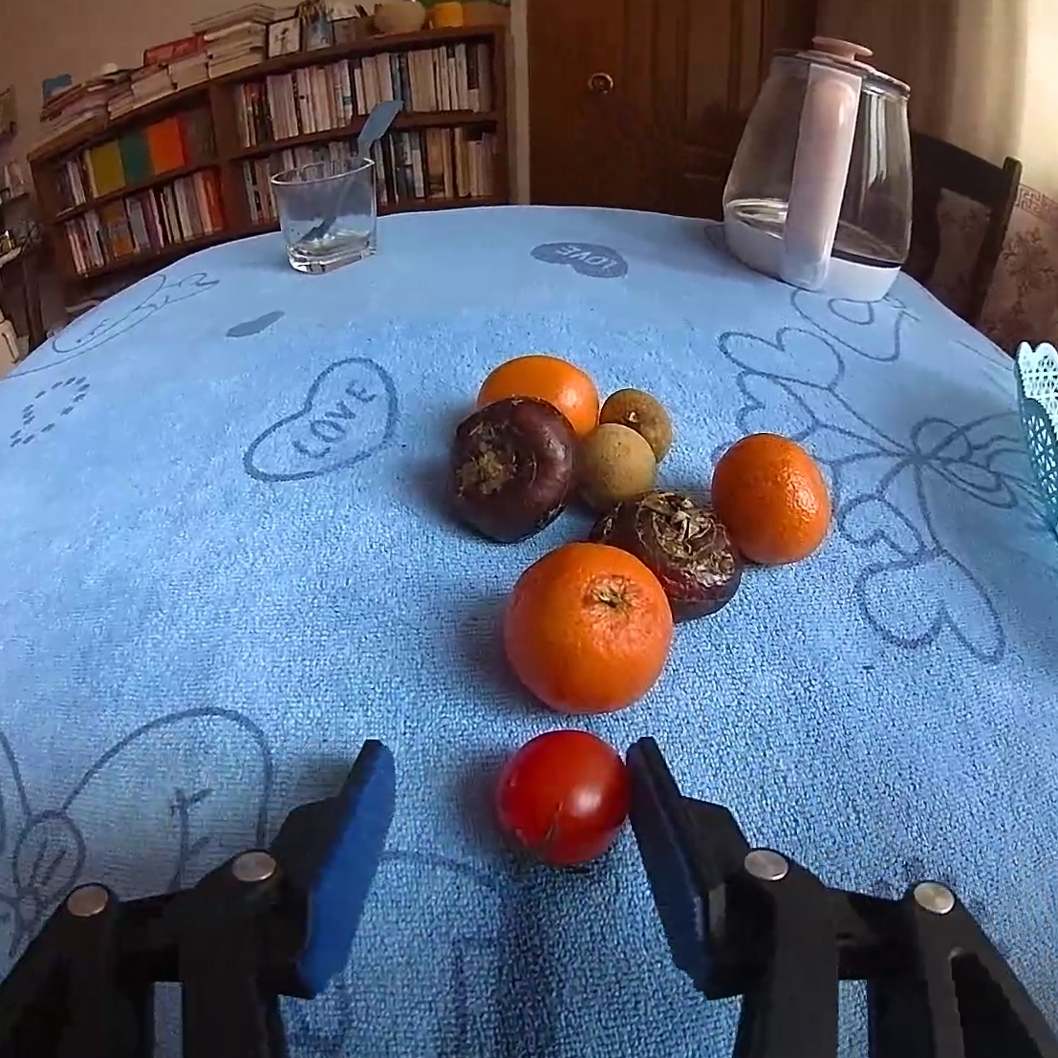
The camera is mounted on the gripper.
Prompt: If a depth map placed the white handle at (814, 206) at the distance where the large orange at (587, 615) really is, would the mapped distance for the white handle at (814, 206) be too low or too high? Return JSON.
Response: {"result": "too low"}

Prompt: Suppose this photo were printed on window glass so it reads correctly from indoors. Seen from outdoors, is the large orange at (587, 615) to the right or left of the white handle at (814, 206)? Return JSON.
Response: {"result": "right"}

